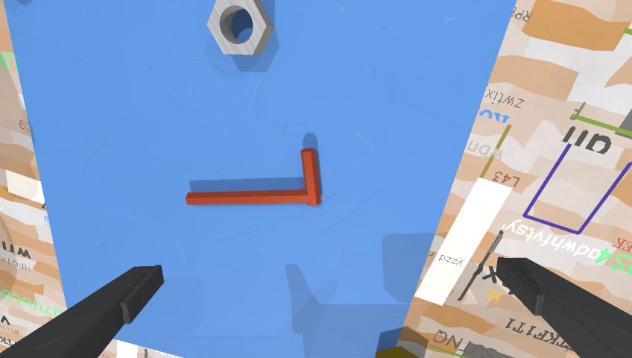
Prompt: the hex key at x=269, y=195 vs the nut at x=225, y=31, which is further away
Response: the hex key

Prompt: Which is the more faraway one, the spot at x=36, y=262 or the spot at x=385, y=279?
Response: the spot at x=36, y=262

Prompt: Which has the lower depth value, the spot at x=472, y=262 or the spot at x=202, y=349?
Response: the spot at x=472, y=262

Prompt: How far is the nut at x=225, y=31 from the hex key at x=269, y=195?
Response: 89 millimeters

Prompt: Report the depth value at the spot at x=10, y=117.
Response: 208 millimeters

Prompt: Please give distance of the spot at x=385, y=279 from the spot at x=202, y=349.
Response: 164 millimeters

